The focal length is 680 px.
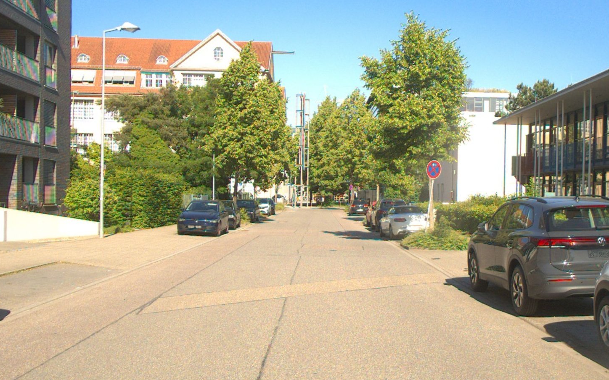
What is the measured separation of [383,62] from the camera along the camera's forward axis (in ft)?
79.4

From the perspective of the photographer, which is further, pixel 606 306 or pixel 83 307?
pixel 83 307

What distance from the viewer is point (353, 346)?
727 cm

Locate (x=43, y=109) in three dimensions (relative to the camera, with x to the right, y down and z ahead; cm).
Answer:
(-1319, -388, 3539)

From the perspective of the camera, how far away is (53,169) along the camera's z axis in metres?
37.1

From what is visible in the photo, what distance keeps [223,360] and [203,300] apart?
3936 millimetres

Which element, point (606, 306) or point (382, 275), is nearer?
point (606, 306)

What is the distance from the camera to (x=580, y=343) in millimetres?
7597

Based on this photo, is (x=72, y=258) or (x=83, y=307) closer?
(x=83, y=307)

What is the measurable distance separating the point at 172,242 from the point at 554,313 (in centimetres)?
1715

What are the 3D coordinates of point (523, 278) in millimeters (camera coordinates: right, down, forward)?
(3028, 1172, 9216)

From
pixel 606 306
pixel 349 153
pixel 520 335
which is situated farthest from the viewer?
pixel 349 153

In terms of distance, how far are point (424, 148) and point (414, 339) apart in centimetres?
1614

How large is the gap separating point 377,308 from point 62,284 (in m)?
6.15

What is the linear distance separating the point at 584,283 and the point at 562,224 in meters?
0.80

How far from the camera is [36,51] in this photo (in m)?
35.2

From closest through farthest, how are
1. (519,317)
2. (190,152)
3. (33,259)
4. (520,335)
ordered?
(520,335) < (519,317) < (33,259) < (190,152)

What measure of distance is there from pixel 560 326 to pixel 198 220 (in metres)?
21.5

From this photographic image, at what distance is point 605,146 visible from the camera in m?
32.2

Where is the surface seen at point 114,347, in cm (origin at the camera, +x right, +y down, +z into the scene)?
(-202, 160, 736)

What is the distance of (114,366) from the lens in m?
6.44

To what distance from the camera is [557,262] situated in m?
8.86

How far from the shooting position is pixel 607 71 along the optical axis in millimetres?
30168
